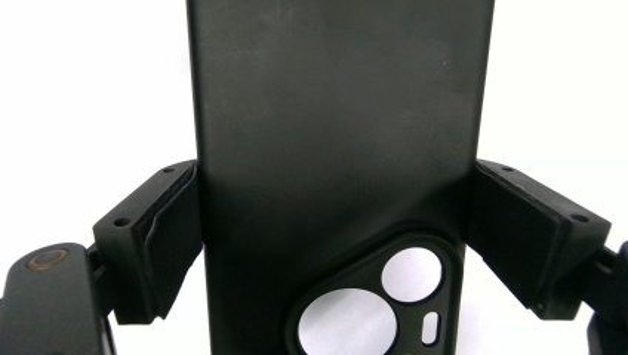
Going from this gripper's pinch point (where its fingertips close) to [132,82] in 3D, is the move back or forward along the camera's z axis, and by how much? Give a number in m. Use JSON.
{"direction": "forward", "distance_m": 0.031}

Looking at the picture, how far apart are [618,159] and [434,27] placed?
14.9 centimetres

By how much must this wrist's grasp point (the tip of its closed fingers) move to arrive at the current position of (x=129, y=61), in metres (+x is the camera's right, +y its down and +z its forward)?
(-0.092, -0.059, 0.029)

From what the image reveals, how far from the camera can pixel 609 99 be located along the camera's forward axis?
0.153 m

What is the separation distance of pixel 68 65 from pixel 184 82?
0.051 m

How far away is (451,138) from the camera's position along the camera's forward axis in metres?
0.082

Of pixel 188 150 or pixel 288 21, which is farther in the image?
pixel 188 150

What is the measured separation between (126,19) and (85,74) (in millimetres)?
31

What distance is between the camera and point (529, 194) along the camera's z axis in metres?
0.070

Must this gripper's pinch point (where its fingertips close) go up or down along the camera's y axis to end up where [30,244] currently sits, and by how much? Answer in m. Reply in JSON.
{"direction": "down", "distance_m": 0.026}

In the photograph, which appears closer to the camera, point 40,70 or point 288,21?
point 288,21

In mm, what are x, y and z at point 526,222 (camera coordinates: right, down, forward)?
(47, 10, 71)

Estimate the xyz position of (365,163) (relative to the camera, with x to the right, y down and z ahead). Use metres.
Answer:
(0.013, -0.004, 0.082)

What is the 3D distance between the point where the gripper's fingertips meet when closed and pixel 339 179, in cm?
3.2

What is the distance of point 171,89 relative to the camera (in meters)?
0.145

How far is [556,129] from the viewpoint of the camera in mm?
155

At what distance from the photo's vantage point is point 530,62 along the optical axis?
149mm

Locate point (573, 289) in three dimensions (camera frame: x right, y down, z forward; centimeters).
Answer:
(5.2, 2.3, 6.4)

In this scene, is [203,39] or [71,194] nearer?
[203,39]

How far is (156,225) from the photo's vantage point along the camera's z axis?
6.7cm

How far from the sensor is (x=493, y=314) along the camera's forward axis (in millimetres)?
171

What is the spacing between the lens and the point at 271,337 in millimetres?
94

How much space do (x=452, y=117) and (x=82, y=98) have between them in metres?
0.156

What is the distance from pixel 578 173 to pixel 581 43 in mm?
62

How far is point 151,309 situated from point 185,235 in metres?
0.018
